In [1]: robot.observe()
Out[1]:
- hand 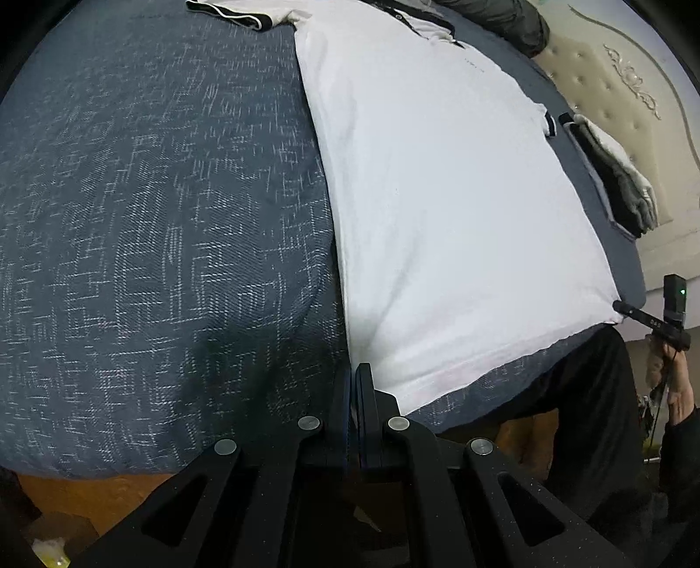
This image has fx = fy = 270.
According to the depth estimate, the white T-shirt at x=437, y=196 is 19 cm from the camera.
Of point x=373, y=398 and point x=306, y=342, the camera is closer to point x=373, y=398.
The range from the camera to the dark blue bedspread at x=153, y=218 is 12 cm.
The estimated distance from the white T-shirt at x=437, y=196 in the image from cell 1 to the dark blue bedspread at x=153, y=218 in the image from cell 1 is 19 cm.
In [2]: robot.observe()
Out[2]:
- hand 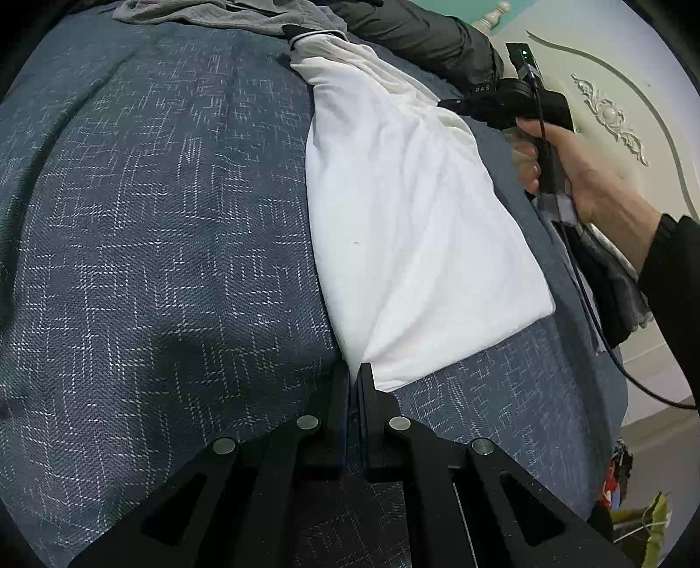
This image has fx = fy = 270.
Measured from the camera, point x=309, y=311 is 12 cm away.
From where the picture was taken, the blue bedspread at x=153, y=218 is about 9 cm away.
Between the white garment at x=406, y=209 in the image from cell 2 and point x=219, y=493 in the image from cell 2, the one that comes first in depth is point x=219, y=493 in the image from cell 2.
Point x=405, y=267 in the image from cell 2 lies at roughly 15 cm from the camera.
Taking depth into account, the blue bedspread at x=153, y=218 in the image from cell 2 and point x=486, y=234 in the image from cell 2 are 22 cm apart.
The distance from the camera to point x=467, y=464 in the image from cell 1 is 6 cm.
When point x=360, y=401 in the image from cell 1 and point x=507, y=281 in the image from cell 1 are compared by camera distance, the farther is point x=507, y=281 in the image from cell 1.
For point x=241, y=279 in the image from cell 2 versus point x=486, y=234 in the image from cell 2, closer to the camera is point x=241, y=279 in the image from cell 2.
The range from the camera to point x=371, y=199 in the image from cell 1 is 17 cm.
